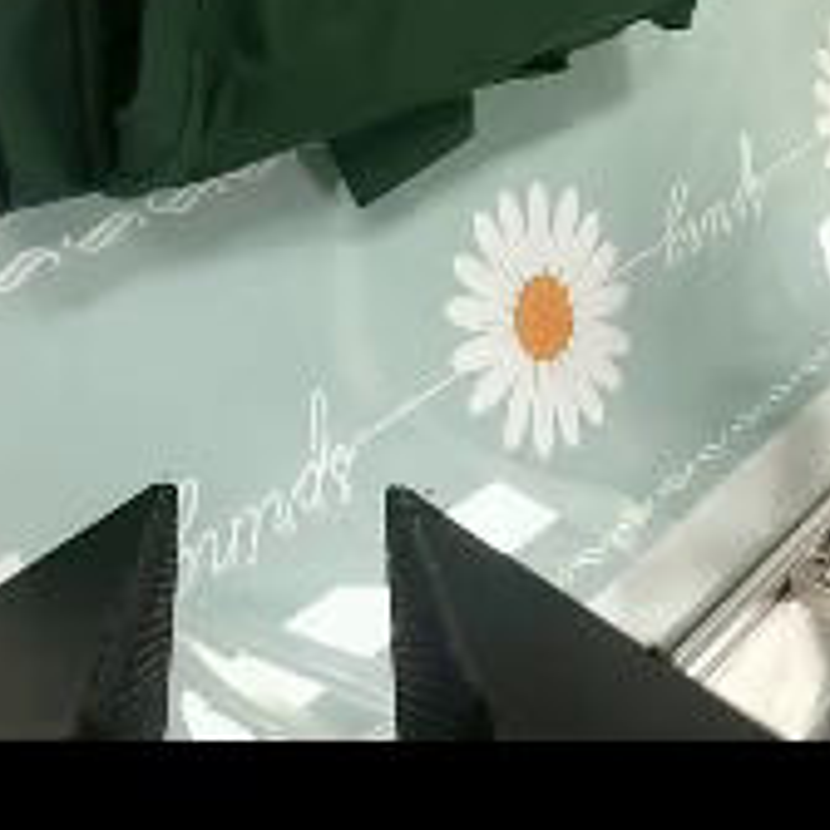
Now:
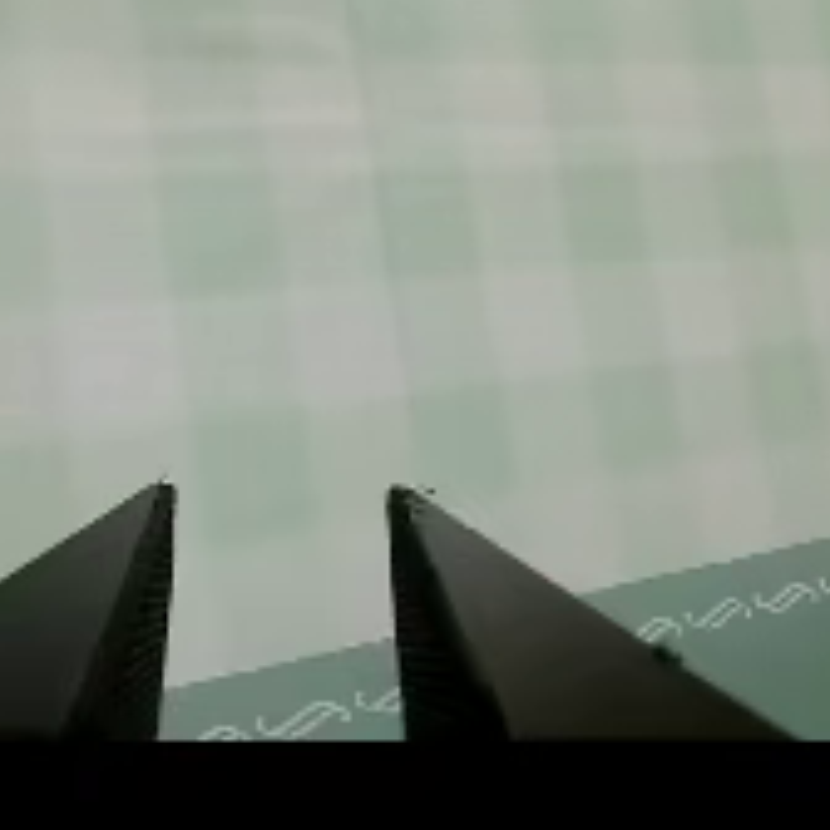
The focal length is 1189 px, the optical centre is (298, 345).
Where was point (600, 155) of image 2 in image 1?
out of view
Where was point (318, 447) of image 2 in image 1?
out of view
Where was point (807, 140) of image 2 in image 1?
out of view
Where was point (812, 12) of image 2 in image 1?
out of view
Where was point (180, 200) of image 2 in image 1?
out of view
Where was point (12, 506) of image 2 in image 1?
out of view
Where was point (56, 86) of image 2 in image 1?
out of view
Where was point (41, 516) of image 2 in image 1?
out of view
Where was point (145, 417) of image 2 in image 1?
out of view
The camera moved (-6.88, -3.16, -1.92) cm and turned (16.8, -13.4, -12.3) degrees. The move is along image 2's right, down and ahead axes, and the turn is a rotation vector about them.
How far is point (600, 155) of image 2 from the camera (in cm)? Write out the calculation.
In image 1: out of view, so can't triangulate
Depth by eye: about 44.8 cm
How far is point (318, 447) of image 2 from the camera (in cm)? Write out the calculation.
In image 1: out of view, so can't triangulate
Depth by eye: about 38.0 cm
